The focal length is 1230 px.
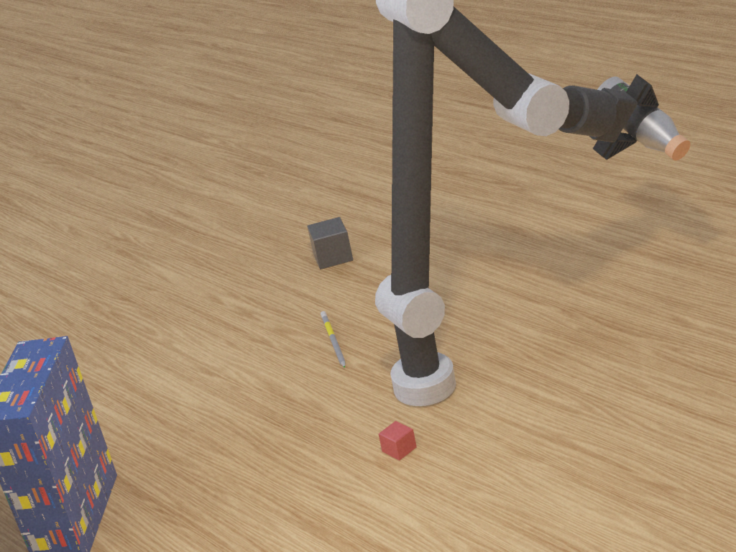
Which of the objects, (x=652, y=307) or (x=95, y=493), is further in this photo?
(x=652, y=307)

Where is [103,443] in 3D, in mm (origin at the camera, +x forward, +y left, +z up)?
(1492, 320, -202)

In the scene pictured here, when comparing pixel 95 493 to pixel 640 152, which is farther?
pixel 640 152

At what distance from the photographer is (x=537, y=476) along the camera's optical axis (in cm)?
138.8

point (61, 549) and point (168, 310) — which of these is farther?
point (168, 310)

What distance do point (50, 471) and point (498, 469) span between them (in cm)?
49.8

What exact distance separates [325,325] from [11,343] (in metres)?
0.492

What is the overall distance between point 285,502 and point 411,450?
161mm

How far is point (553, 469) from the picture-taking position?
139.3 centimetres

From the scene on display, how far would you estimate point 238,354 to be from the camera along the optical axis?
1.713m

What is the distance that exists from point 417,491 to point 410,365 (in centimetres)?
18.2

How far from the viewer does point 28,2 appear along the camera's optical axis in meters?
3.481

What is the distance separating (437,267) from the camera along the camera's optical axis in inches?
71.83

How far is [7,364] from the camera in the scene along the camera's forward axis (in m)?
1.386

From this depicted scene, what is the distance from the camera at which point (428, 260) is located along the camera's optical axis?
1.467 m

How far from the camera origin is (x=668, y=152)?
5.041 feet

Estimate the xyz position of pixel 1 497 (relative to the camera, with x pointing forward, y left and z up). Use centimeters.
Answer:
(152.8, 45.5, -27.4)
